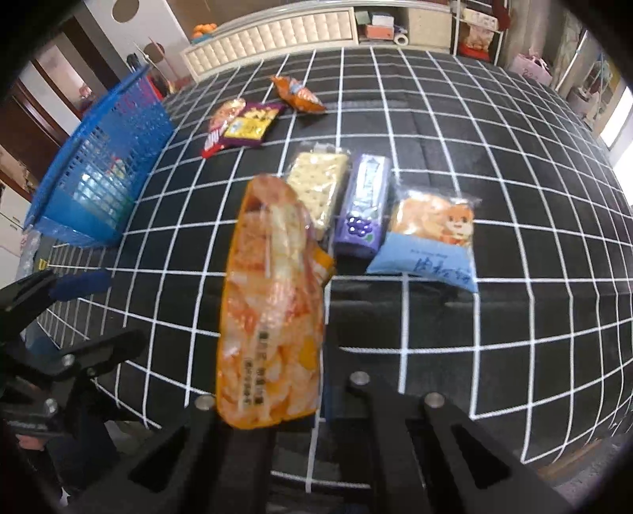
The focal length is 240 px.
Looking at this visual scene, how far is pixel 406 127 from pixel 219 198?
198 millimetres

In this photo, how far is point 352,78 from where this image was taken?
0.829 feet

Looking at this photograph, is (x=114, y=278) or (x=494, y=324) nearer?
(x=494, y=324)

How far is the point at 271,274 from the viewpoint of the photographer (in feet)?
0.237

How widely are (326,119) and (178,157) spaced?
198 millimetres

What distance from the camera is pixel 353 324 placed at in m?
0.151

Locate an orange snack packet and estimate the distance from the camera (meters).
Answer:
(271,308), 0.069 meters

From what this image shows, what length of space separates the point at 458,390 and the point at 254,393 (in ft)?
0.432

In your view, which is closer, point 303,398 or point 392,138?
point 303,398

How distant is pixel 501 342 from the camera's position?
0.412ft

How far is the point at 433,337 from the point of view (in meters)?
0.138

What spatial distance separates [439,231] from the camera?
0.446 ft

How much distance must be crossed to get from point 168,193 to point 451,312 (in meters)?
0.304

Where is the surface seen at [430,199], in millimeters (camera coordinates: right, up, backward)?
(77, 47, -148)

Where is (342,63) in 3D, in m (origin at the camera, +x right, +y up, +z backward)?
(0.039, 0.319, -0.275)

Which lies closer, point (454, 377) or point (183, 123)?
point (454, 377)

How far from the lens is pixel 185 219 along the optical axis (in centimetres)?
21.3

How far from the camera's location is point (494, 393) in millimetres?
115
